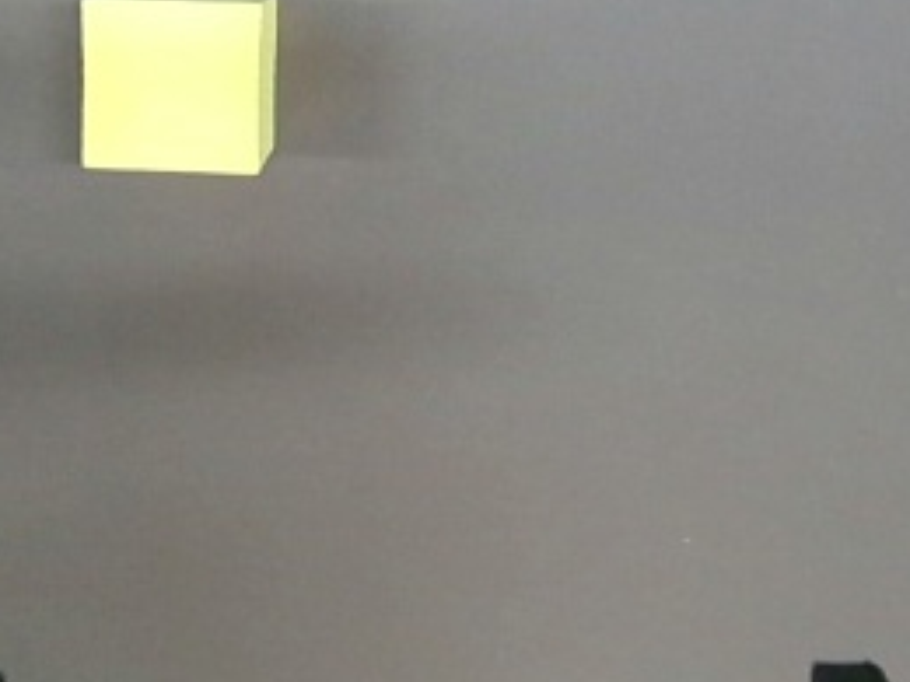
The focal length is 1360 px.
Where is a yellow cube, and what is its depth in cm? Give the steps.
Position in the image: (180, 68)
Endpoints: (85, 82), (274, 82)
Span in pixels = 274 - 85 = 189 px
Physical span: about 6.4 cm
Depth = focal length * physical span / span in pixels = 1360 * 6.4 / 189 = 46.1 cm
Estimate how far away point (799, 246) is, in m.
0.553
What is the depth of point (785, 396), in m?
0.566
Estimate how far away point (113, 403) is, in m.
0.552
